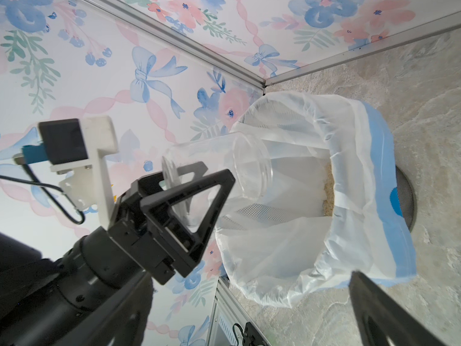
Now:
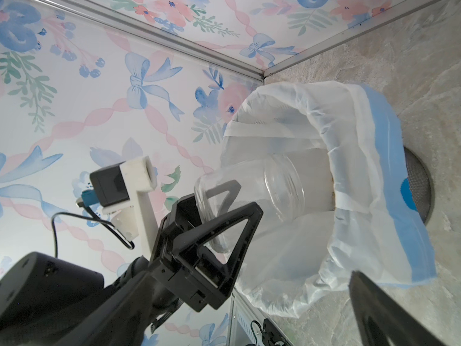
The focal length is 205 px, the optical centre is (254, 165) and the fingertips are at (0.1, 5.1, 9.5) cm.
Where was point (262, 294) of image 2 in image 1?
[256, 287]
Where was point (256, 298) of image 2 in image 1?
[250, 290]
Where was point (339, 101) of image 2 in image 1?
[342, 113]
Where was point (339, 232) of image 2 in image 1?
[336, 228]
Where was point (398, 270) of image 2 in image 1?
[385, 266]
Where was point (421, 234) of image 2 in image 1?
[406, 237]
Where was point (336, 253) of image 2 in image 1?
[332, 246]
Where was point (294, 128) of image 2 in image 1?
[295, 135]
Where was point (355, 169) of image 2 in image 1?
[353, 173]
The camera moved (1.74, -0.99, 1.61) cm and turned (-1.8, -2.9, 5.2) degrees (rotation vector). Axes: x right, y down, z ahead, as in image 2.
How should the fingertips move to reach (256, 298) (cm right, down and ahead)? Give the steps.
Match in image 1: (250, 290)
Lens distortion: small
Corrected for the turn = (250, 290) rotated by (1.8, 2.9, -5.2) degrees = (271, 281)
Parallax in y = 281 - 298 = -17 px
Pixels from centre = 281 - 165 = 116 px
Depth = (focal length * move down - pixels from centre * move ahead) / parallax = (205 * (-0.99) - 116 * 1.61) / (-17) = (-202.95 - 186.76) / (-17) = -389.71 / (-17) = 22.9 cm
Right of the camera ~ 0.3 cm
Down from the camera ~ 13.8 cm
Offset = (right, down, depth) - fingertips = (0.3, 13.8, 22.9) - (0.1, 5.1, 9.5) = (0.2, 8.7, 13.4) cm
Between the fingers? no
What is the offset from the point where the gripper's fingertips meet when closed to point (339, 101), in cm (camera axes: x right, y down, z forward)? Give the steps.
Match in image 1: (342, 113)
Lens distortion: small
Corrected for the turn = (342, 113) rotated by (1.8, 2.9, -5.2) degrees = (350, 96)
Parallax in x = 350 - 339 = 11 px
Pixels from centre = 350 - 254 = 96 px
Depth = (focal length * move right - pixels from centre * move ahead) / parallax = (205 * 1.74 - 96 * 1.61) / 11 = (356.7 - 154.56) / 11 = 202.14 / 11 = 18.4 cm
Right of the camera ~ 7.6 cm
Down from the camera ~ -5.4 cm
Offset = (right, down, depth) - fingertips = (7.6, -5.4, 18.4) - (0.1, 5.1, 9.5) = (7.5, -10.5, 8.9) cm
Between the fingers? no
